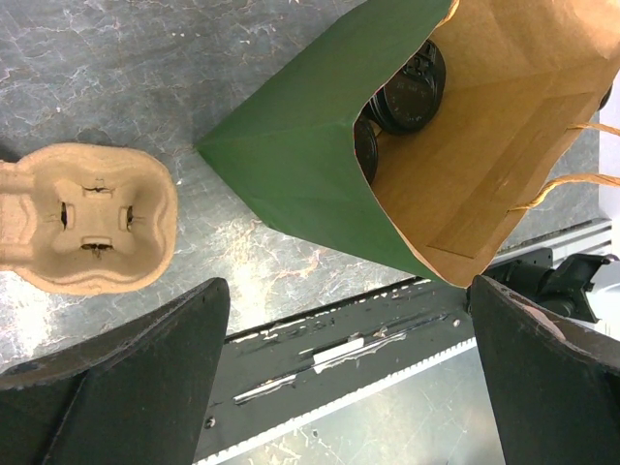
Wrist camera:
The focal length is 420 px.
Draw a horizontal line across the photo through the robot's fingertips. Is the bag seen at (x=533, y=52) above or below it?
above

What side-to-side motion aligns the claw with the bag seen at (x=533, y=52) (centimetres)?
14.3 right

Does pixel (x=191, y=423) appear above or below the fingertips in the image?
below

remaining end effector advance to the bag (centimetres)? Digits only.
23.3

